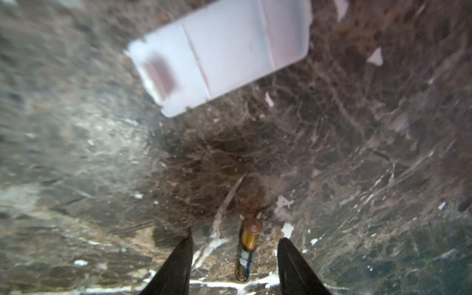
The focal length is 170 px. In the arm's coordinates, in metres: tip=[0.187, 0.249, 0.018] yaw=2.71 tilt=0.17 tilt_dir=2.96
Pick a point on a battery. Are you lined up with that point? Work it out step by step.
Battery: pixel (251, 228)
Where the gripper would land: (230, 234)
Gap right in the image: about 0.012 m
Gap up in the image: about 0.008 m
Image right, in the arm's axes = (cos(yaw), sin(yaw)) = (cos(2.71), sin(2.71)) = (-0.908, 0.418)
Image up, in the arm's axes = (-sin(yaw), cos(yaw)) = (-0.418, -0.908)
Move = gap right * image right + gap up * image up = 0.012 * (-0.908, 0.418) + 0.008 * (-0.418, -0.908) = (-0.014, -0.002) m
Goal = tip + move = (0.187, 0.249) + (-0.014, -0.002) = (0.173, 0.247) m
Length of the move = sqrt((-0.014)^2 + (-0.002)^2) = 0.014 m
Lined up (within 0.02 m)? 0.014 < 0.02, so yes
